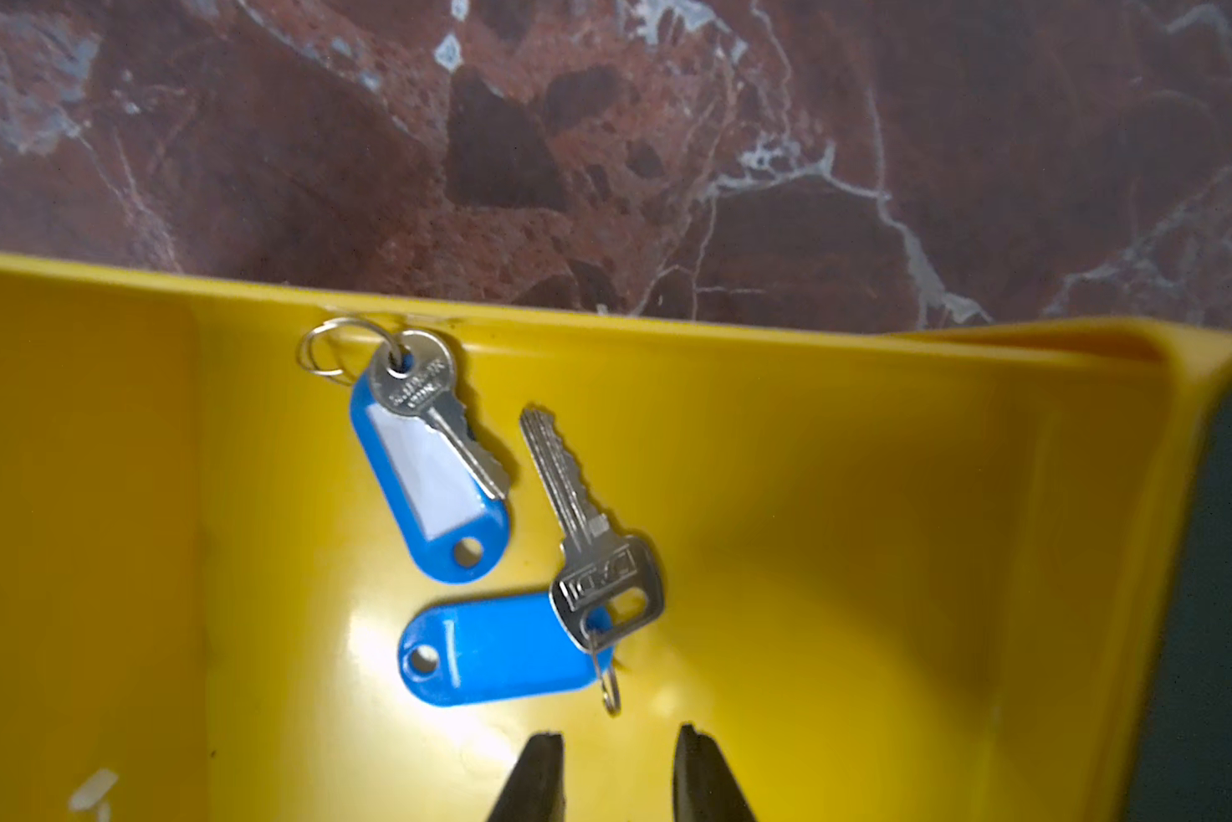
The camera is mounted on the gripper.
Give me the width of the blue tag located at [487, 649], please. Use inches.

0.9

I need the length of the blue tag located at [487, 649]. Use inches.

1.6

